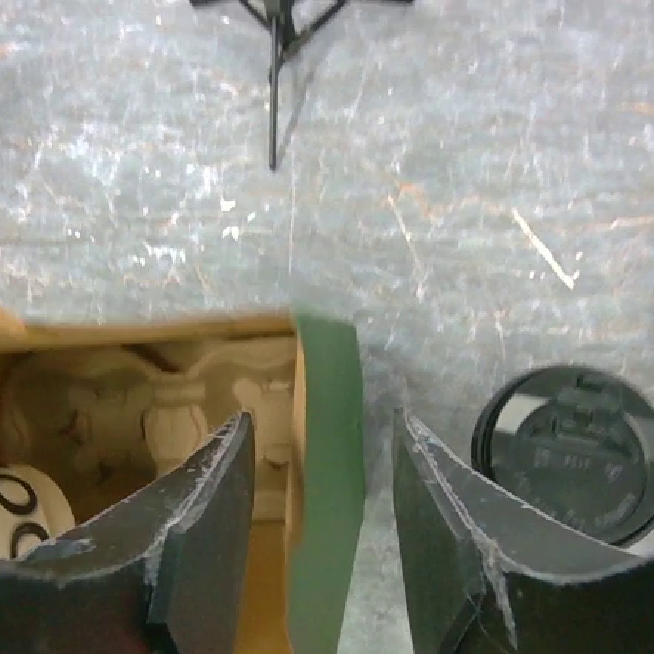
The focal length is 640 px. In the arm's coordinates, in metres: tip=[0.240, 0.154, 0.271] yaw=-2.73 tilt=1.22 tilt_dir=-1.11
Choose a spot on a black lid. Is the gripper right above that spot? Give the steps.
Black lid: at (569, 439)
Going straight down, the gripper lands at: (379, 518)
Offset right in the picture ~ 0.091 m
Offset up in the picture ~ 0.024 m
Picture right, in the arm's axes = (cos(yaw), sin(yaw)) = (cos(-2.73), sin(-2.73)) = (-0.916, -0.400)
Picture up, in the arm's axes = (-sin(yaw), cos(yaw)) = (0.400, -0.916)
Move = offset right * picture right + offset up * picture up = 0.091 * (-0.916, -0.400) + 0.024 * (0.400, -0.916) = (-0.074, -0.058) m
Target = tip + move = (0.240, 0.154) + (-0.074, -0.058) = (0.166, 0.096) m
Length of the move = sqrt((-0.074)**2 + (-0.058)**2) = 0.094 m
Lined up (within 0.02 m)? 0.094 >= 0.02, so no
